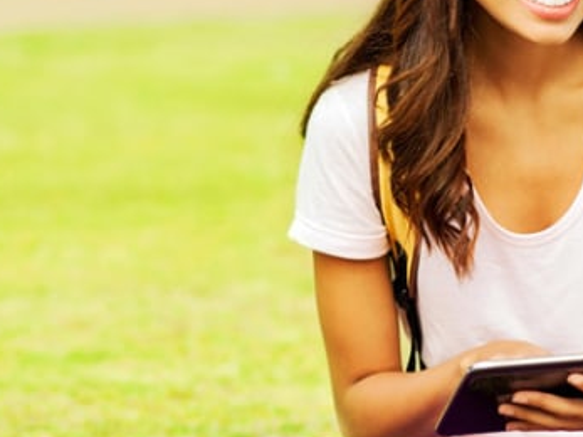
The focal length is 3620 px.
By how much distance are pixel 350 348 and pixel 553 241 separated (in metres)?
0.38

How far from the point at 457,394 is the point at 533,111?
3.14 feet

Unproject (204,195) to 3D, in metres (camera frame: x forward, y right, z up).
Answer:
(15.57, -0.38, 0.10)

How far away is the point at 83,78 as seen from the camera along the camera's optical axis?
23.0 meters

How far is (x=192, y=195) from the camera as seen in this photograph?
614 inches

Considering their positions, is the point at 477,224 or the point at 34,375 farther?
the point at 34,375

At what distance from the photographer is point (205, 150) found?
58.4 feet

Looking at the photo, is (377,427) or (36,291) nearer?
(377,427)

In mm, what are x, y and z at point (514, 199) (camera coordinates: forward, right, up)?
(5970, 369, 32)

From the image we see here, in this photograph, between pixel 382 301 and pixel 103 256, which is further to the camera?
pixel 103 256

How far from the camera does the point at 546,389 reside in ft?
17.3

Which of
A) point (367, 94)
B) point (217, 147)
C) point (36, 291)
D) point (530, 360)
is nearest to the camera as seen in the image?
point (530, 360)

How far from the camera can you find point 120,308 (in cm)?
1170

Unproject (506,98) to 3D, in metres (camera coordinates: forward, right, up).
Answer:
(6.08, 0.36, 0.20)

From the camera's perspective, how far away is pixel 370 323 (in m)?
5.91

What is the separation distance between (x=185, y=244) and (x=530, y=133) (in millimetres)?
7610

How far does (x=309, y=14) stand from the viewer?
30451 mm

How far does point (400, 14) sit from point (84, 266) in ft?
22.7

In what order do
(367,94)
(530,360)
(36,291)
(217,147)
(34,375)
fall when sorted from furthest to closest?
1. (217,147)
2. (36,291)
3. (34,375)
4. (367,94)
5. (530,360)

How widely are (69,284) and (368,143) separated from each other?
652cm

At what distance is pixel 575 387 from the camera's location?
525 centimetres

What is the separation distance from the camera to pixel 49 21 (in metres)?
30.0

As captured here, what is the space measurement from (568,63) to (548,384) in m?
0.98
